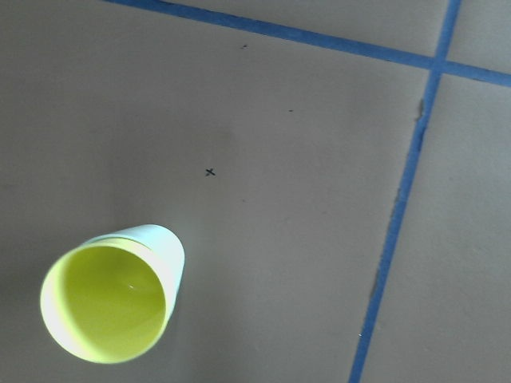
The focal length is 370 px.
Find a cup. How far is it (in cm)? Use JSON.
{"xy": [108, 293], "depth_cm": 28.4}
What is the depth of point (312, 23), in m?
0.299
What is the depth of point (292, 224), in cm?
31.7
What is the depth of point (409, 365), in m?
0.332
